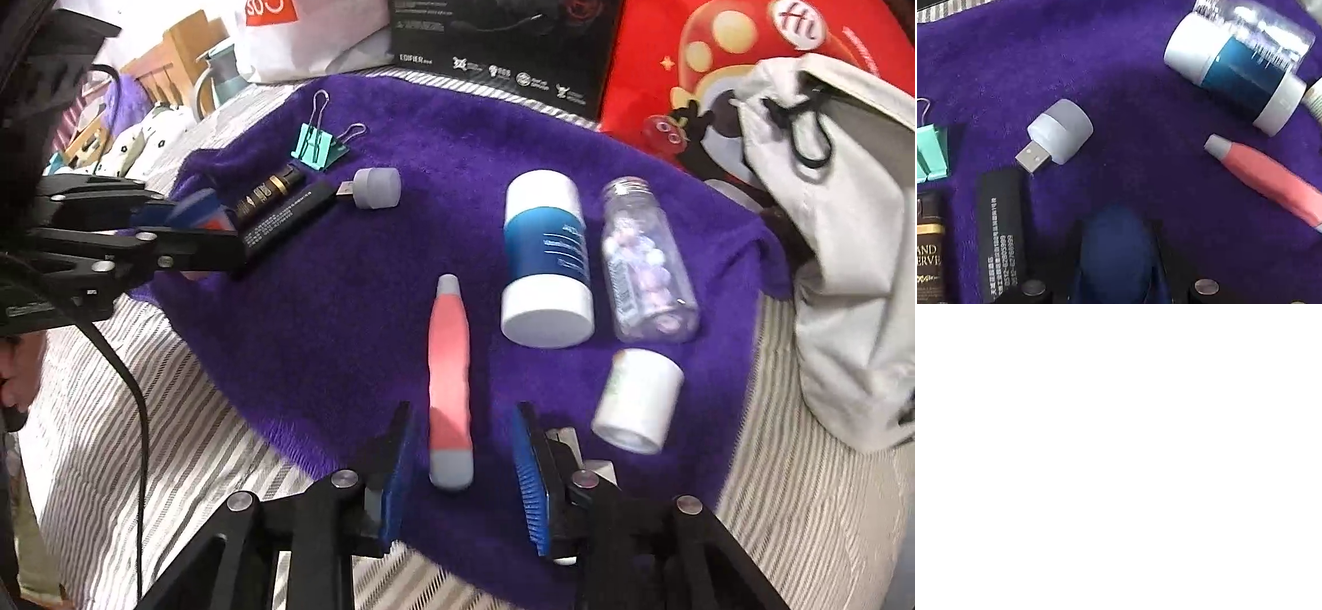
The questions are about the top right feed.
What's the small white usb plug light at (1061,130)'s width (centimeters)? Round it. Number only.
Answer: 2
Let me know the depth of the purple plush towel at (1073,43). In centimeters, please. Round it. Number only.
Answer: 18
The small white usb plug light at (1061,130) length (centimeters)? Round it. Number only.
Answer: 4
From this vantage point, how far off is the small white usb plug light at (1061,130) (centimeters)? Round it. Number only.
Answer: 13
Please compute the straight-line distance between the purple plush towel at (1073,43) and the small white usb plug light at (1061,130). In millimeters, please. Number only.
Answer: 76
